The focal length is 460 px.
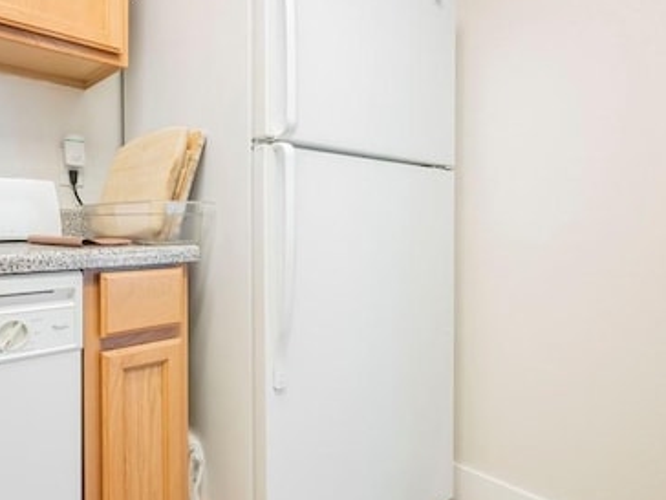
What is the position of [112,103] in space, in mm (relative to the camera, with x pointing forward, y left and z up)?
(1498, 771, 509)

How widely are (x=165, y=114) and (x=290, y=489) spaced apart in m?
1.03

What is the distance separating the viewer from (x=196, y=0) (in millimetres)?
1127

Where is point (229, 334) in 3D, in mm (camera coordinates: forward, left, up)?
(1081, 253, -199)

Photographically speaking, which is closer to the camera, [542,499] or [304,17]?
[304,17]

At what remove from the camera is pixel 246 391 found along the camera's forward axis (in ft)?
3.40

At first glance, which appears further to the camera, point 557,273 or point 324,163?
point 557,273

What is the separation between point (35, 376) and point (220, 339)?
1.38ft

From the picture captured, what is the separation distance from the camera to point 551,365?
1.47 metres

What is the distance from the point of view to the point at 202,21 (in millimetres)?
1112

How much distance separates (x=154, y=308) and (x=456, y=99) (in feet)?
4.03

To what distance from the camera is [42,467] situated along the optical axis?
0.79 metres

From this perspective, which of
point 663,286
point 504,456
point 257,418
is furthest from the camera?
point 504,456

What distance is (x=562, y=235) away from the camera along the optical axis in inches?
56.5

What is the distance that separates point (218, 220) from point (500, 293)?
95cm

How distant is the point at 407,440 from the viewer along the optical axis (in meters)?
1.37

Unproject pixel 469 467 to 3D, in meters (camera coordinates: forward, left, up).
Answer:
(1.64, -0.44, -0.72)

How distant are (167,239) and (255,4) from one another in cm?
57

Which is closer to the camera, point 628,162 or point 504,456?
point 628,162

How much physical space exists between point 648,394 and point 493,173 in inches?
28.6

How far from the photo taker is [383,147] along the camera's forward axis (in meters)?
1.23

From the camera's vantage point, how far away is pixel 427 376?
1.44 m

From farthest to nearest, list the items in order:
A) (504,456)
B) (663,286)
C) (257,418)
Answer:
(504,456) > (663,286) > (257,418)
